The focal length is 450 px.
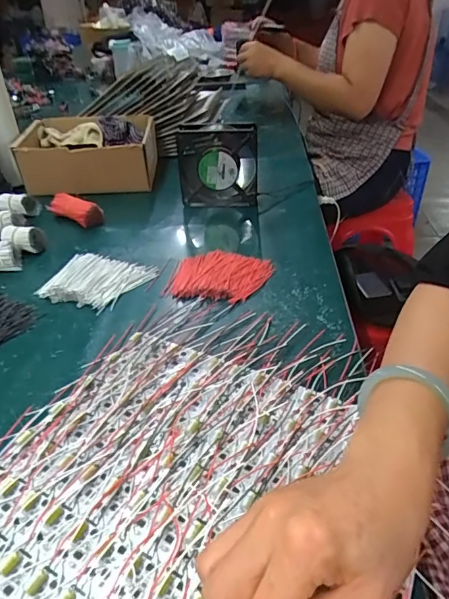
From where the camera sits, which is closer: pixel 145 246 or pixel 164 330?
pixel 164 330

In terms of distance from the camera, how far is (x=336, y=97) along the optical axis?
1100mm

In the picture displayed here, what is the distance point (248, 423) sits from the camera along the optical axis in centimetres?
35.6

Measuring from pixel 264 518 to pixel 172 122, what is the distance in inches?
31.38

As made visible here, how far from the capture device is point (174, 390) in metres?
0.387

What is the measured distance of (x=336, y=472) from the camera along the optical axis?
255 millimetres

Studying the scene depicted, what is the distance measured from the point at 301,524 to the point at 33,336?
1.164ft

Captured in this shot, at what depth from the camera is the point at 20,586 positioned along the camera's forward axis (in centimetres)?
26.6

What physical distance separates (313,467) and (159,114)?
738 millimetres

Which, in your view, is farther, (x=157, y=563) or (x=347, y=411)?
(x=347, y=411)

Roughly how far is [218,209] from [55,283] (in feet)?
0.966

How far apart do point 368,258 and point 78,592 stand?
778mm

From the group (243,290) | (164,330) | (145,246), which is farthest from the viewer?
(145,246)

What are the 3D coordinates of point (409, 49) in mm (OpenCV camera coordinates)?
(444, -600, 1077)

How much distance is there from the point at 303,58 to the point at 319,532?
5.137 ft

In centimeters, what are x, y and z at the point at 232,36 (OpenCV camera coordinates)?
(3.7, -117.6, 200.5)

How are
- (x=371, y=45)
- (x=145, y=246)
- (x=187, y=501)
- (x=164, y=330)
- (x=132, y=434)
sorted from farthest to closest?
(x=371, y=45) → (x=145, y=246) → (x=164, y=330) → (x=132, y=434) → (x=187, y=501)

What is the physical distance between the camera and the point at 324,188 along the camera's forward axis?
1.197m

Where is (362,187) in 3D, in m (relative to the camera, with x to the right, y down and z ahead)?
(0.371, -0.302, 1.205)

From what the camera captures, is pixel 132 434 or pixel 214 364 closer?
pixel 132 434

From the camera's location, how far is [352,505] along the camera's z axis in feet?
0.720

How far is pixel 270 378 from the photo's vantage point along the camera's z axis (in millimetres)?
392

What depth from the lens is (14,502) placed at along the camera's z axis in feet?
1.014
